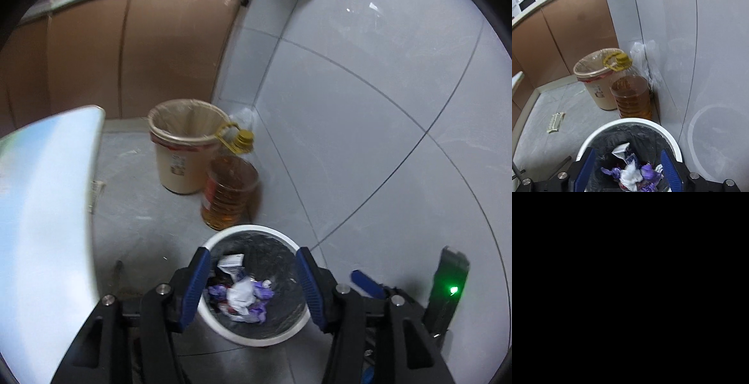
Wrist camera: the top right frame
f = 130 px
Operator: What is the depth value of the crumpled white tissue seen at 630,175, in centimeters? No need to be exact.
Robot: 32 cm.
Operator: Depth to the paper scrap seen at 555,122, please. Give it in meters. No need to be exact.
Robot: 0.75 m.
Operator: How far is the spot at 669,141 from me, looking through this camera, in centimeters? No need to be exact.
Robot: 28 cm.
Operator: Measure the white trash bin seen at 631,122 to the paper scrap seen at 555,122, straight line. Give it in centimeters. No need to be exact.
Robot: 65 cm.
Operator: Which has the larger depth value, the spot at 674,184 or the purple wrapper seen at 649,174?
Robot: The purple wrapper seen at 649,174.
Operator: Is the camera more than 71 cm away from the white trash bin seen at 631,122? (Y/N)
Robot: N.
